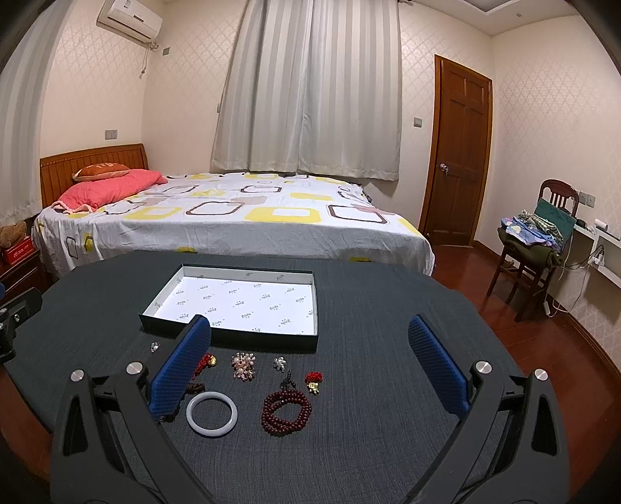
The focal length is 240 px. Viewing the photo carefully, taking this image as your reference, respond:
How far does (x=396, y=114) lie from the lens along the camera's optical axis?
5.806 feet

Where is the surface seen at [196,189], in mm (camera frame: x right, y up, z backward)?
(-696, 374, -1318)

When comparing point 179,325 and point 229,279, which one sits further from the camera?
point 229,279

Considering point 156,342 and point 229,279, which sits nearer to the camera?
point 156,342

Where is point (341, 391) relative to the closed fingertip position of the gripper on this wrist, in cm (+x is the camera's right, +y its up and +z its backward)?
(4.4, -16.4, -16.6)

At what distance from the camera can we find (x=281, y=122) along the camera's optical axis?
70.96 inches

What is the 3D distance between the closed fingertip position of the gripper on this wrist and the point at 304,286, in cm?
41.7

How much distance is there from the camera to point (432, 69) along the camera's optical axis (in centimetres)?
161.4

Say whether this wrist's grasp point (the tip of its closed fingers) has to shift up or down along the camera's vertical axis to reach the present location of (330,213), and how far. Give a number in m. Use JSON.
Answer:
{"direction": "up", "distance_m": 0.174}

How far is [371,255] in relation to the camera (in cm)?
75.6

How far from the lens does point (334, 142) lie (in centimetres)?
185.8

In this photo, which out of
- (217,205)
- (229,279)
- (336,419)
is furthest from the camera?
(217,205)

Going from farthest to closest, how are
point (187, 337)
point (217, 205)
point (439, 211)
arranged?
point (439, 211) → point (217, 205) → point (187, 337)

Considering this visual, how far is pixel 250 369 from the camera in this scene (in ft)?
1.019

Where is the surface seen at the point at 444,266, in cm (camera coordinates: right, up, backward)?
(117.7, -14.3, -186.2)

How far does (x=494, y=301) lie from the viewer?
137.1 centimetres

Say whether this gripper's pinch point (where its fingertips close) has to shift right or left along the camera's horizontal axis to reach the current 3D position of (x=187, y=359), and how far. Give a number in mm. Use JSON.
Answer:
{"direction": "left", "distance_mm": 52}

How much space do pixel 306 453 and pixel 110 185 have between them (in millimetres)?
1634

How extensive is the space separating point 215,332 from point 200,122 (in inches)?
85.26

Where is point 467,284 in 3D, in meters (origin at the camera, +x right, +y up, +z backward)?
(1.257, -0.272, -1.591)

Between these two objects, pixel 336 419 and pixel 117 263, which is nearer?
pixel 336 419

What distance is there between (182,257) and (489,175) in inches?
113.13

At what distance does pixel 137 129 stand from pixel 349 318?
2.607 meters

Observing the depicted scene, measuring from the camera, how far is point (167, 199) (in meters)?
1.084

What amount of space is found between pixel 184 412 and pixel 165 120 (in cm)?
249.1

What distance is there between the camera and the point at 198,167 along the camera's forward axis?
1996mm

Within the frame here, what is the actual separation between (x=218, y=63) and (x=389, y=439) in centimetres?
260.1
